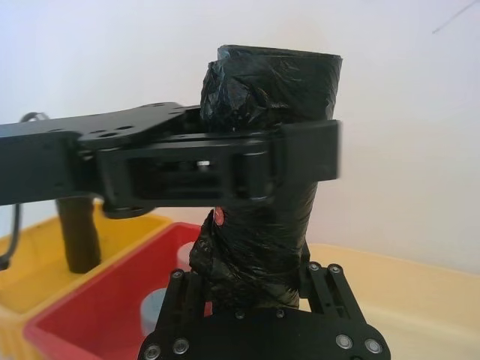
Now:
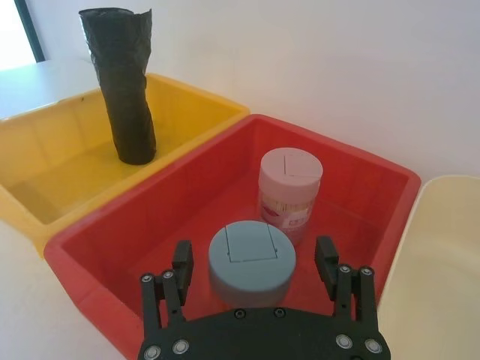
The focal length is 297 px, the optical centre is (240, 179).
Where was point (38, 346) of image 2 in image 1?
out of view
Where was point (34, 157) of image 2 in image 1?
out of view
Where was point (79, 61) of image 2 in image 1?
hidden
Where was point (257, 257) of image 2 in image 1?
hidden
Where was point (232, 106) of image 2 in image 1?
[159, 219]
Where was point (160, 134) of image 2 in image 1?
[104, 248]
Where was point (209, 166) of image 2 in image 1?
[143, 263]
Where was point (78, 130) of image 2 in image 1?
[34, 251]
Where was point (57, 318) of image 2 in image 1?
out of view
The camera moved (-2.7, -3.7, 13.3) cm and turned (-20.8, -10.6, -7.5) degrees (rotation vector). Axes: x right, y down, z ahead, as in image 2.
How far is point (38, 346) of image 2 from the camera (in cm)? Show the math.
Same point in image 1: out of view, so can't triangulate
Depth by eye ≈ 19.7 cm
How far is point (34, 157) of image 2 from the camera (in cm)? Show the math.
Same point in image 1: out of view, so can't triangulate
Depth by eye ≈ 31.5 cm
